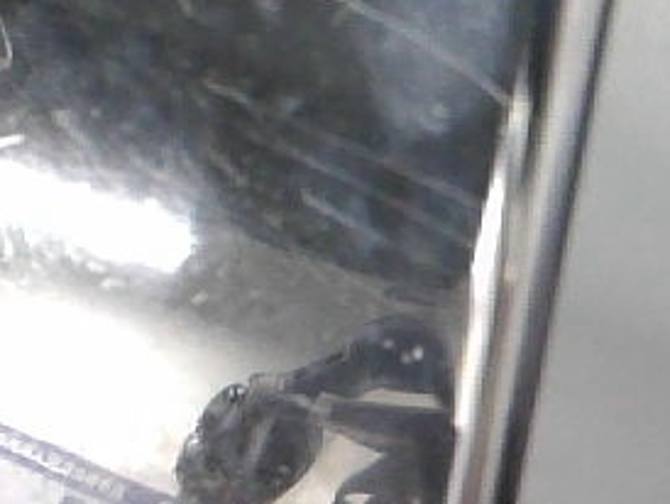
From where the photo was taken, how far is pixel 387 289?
17.0 cm

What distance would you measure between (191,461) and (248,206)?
4.5 cm

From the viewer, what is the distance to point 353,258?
0.564 ft

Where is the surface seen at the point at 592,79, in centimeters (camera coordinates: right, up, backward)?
(5.4, 3.6, -25.3)

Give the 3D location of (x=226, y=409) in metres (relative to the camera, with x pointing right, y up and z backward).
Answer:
(-0.016, -0.024, -0.181)

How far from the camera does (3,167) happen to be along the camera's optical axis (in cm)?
18.2

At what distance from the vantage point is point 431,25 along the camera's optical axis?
15.2cm

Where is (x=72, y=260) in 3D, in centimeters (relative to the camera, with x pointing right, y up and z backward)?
(-3.9, -0.1, -18.3)

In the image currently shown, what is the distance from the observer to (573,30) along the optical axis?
0.733 ft

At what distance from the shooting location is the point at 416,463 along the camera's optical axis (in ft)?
0.591

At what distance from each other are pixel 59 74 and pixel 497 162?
0.064 meters

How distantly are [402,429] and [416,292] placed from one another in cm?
2.4

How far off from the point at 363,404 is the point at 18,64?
0.223ft

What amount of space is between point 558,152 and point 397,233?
0.064 metres

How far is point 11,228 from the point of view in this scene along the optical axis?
0.186m

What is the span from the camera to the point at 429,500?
15.2cm

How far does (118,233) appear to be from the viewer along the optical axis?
0.588 feet

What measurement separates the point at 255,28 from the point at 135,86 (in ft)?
0.065
